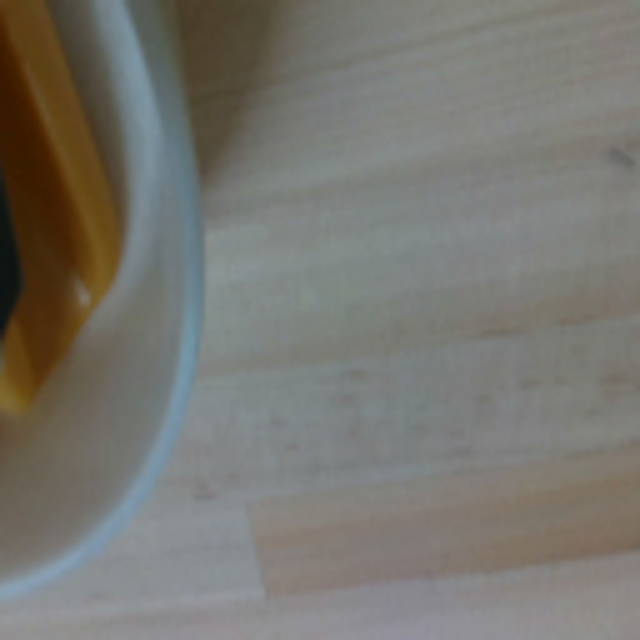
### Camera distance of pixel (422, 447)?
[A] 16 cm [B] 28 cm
[A]

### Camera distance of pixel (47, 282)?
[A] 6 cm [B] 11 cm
[B]

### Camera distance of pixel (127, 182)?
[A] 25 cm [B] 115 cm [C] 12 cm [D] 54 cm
[C]

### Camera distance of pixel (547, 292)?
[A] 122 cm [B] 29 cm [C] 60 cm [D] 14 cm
[D]

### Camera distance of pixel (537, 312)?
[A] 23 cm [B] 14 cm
[B]

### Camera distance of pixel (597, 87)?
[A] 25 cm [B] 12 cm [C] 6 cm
[B]

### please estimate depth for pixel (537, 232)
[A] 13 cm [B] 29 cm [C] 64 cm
[A]

